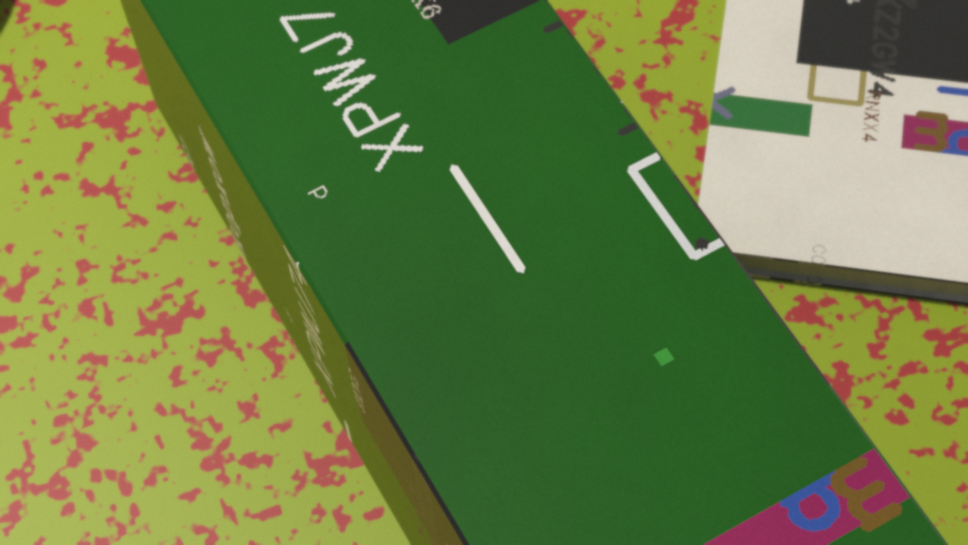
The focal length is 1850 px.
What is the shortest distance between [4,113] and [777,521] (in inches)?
8.62

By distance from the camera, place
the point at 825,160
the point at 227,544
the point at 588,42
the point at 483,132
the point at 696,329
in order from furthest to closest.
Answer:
the point at 588,42 > the point at 825,160 > the point at 227,544 > the point at 483,132 > the point at 696,329

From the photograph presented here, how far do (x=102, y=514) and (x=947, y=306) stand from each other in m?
0.184

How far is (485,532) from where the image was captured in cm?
30.6

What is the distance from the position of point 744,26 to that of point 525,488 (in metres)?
0.157

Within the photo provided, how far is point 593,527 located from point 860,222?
12.4cm

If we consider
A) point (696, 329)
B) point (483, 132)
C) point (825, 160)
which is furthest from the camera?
point (825, 160)

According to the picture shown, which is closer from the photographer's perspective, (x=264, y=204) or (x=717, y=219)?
(x=264, y=204)

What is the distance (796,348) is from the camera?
1.050ft

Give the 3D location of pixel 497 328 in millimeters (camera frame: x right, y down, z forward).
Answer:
(2, 10, 324)

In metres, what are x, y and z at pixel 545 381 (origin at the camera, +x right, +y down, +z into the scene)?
(0.011, 0.019, 0.319)

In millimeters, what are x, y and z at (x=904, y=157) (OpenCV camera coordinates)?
(92, -25, 405)

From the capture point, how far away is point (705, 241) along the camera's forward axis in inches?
13.04

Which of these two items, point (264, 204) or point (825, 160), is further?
point (825, 160)

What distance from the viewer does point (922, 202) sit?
1.311 feet

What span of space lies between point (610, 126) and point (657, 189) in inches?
0.63

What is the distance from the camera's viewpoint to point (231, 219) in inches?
15.63

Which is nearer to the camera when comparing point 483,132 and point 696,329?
point 696,329

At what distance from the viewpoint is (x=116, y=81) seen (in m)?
0.436

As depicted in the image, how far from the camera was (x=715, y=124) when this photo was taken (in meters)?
0.411

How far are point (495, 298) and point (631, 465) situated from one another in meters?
0.039

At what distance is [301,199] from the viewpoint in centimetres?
33.9

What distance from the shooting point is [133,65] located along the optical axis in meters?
0.438
